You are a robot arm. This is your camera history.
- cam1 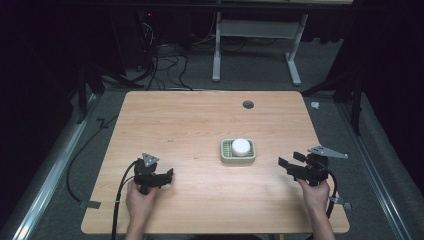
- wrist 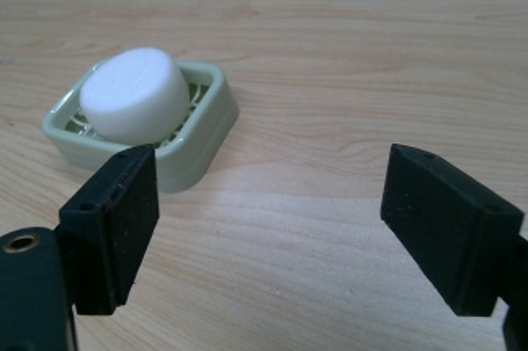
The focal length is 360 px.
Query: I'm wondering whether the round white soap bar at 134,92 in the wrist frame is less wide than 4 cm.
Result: No
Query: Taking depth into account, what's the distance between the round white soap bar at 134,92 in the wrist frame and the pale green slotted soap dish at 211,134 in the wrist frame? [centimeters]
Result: 5
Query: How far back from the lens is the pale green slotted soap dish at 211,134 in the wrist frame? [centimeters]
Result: 22
